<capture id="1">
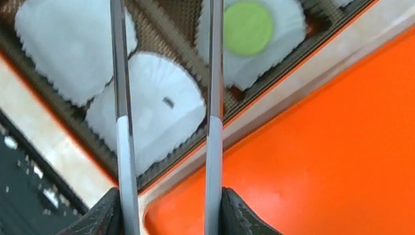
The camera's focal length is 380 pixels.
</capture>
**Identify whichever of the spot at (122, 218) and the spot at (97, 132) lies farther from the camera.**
The spot at (97, 132)

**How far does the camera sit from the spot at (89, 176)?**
Approximately 33.5 cm

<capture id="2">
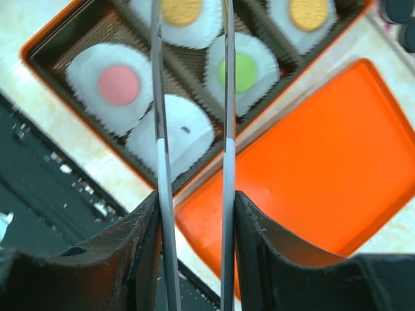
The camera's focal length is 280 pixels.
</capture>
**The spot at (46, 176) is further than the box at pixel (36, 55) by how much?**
Approximately 4.9 cm

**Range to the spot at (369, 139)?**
Approximately 38.1 cm

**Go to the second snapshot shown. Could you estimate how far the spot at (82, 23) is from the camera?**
Approximately 28.3 cm

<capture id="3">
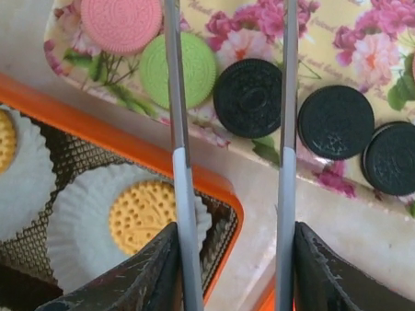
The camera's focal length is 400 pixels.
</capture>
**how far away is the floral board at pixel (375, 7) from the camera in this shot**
Approximately 23.8 cm

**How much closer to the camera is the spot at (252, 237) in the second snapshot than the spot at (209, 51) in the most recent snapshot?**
14.4 cm

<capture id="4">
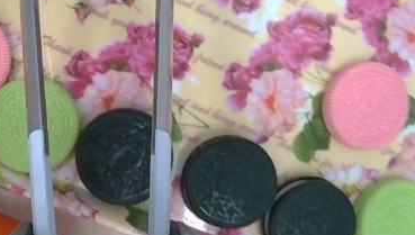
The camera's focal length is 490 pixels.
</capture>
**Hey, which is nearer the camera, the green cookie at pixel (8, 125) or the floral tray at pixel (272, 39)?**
The green cookie

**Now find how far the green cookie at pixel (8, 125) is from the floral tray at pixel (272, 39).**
Approximately 13.6 cm

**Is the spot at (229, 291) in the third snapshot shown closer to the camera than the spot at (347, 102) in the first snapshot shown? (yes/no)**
Yes

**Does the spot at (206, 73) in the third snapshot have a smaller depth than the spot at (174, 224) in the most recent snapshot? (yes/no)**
No

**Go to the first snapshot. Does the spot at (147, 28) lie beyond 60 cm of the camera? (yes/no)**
No

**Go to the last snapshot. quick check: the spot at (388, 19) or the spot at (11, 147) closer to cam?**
The spot at (11, 147)

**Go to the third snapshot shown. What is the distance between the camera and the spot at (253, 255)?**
Approximately 25.7 cm

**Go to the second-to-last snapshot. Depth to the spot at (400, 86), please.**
Approximately 24.2 cm

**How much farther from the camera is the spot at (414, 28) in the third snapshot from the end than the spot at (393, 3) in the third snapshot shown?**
12.3 cm

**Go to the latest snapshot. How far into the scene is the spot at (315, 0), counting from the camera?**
Approximately 26.3 cm

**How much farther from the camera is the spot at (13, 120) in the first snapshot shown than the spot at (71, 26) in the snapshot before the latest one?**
8.8 cm

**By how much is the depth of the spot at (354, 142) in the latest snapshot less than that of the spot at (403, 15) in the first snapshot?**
9.0 cm

